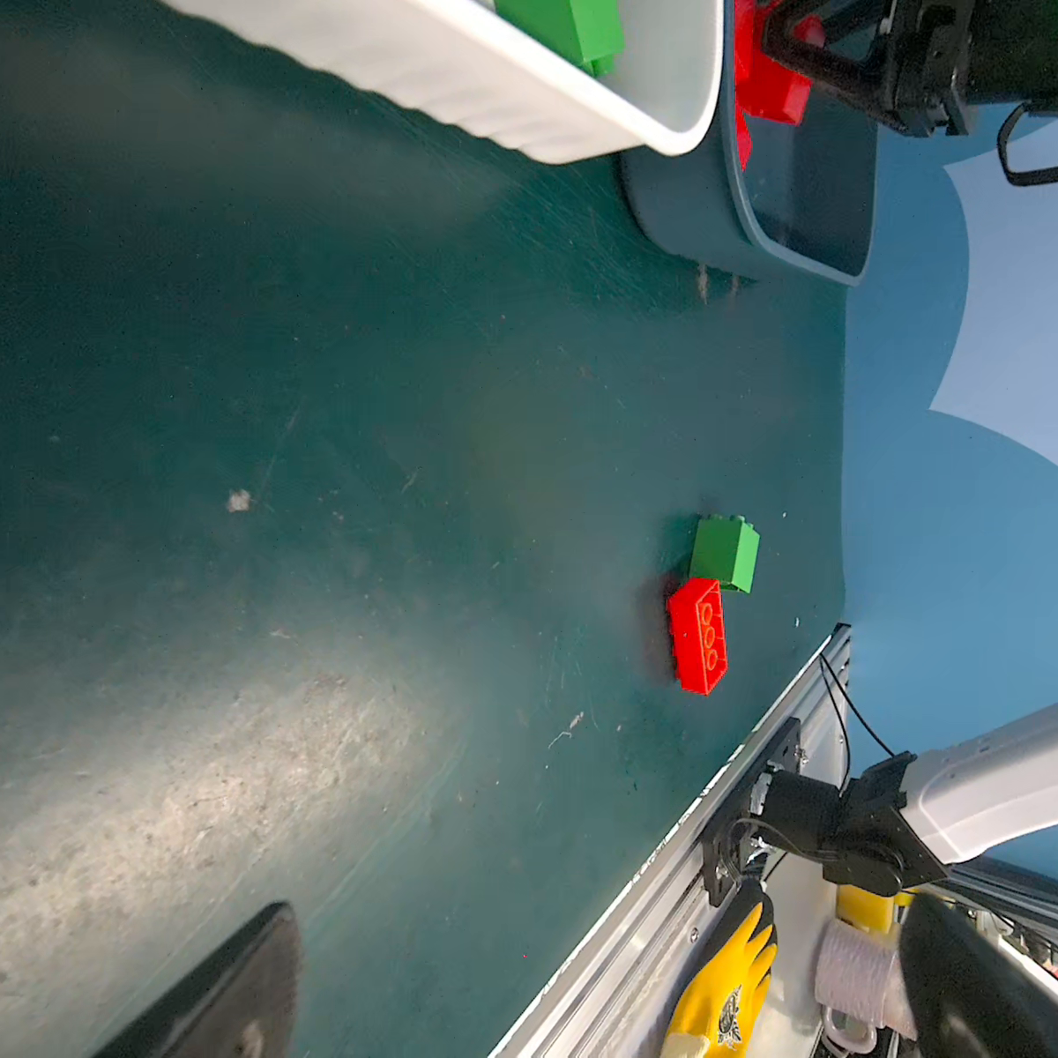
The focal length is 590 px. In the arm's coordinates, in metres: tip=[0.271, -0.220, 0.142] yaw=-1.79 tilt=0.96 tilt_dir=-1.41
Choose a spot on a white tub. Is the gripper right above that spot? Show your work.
White tub: pixel (444, 56)
Where the gripper would land: (226, 722)
Error right in the image: about 0.044 m
Error up in the image: about 0.162 m
Image right, in the arm's axes = (cos(yaw), sin(yaw)) = (cos(-1.79), sin(-1.79)) = (-0.217, -0.976)
Image up, in the arm's axes = (-sin(yaw), cos(yaw)) = (0.976, -0.217)
Move = error right * image right + error up * image up = 0.044 * (-0.217, -0.976) + 0.162 * (0.976, -0.217) = (0.149, -0.078) m
New position = tip + move = (0.271, -0.220) + (0.149, -0.078) = (0.420, -0.298) m
Length of the move = sqrt(0.149^2 + (-0.078)^2) = 0.168 m
Lined up (within 0.02 m)? 0.168 >= 0.02, so no
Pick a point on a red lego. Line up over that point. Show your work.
Red lego: pixel (696, 604)
Where the gripper would land: (226, 722)
Error right in the image: about 0.254 m
Error up in the image: about -0.007 m, after correcting for the viewing angle (in raw pixels, the point is above the landing spot)
Image right, in the arm's axes = (cos(yaw), sin(yaw)) = (cos(-1.79), sin(-1.79)) = (-0.217, -0.976)
Image up, in the arm's axes = (-sin(yaw), cos(yaw)) = (0.976, -0.217)
Move = error right * image right + error up * image up = 0.254 * (-0.217, -0.976) + (-0.007) * (0.976, -0.217) = (-0.062, -0.246) m
New position = tip + move = (0.271, -0.220) + (-0.062, -0.246) = (0.209, -0.466) m
Length of the move = sqrt((-0.062)^2 + (-0.246)^2) = 0.254 m
Already lined up (within 0.02 m)? 0.254 >= 0.02, so no
